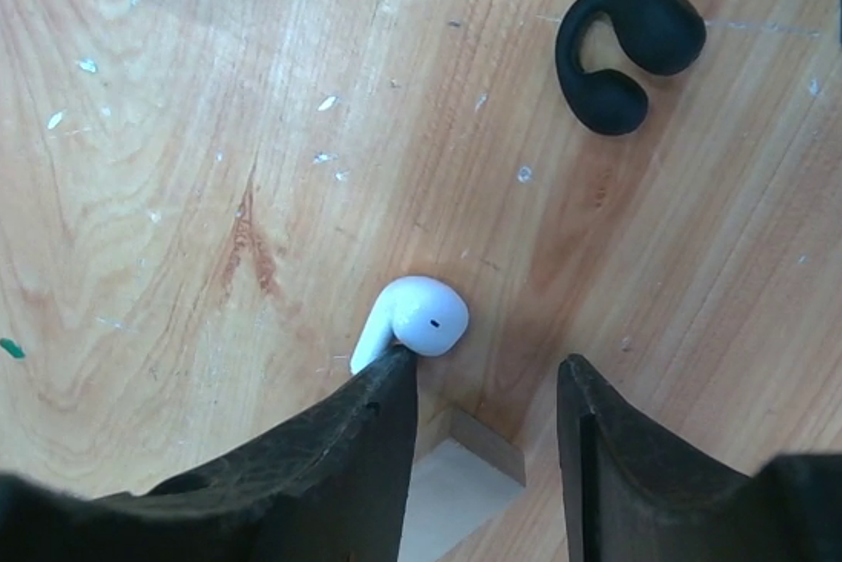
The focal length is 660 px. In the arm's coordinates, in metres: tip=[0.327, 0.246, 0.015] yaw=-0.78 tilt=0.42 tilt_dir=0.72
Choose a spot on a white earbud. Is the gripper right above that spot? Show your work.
White earbud: at (419, 310)
Where the gripper would land: (484, 360)
Offset right in the picture ≈ -0.013 m
Offset up in the picture ≈ 0.016 m
Picture right, in the arm's axes = (cos(yaw), sin(yaw)) = (cos(-0.78), sin(-0.78)) = (0.711, -0.703)
Picture up, in the arm's axes = (-sin(yaw), cos(yaw)) = (0.703, 0.711)
Move = offset right × picture right + offset up × picture up = -0.013 × (0.711, -0.703) + 0.016 × (0.703, 0.711) = (0.002, 0.021) m
Goal = tip + move = (0.327, 0.246) + (0.002, 0.021) = (0.329, 0.267) m
Distance to move = √(0.002² + 0.021²) = 0.021 m
Lined up (within 0.02 m)? 0.021 ≥ 0.02, so no
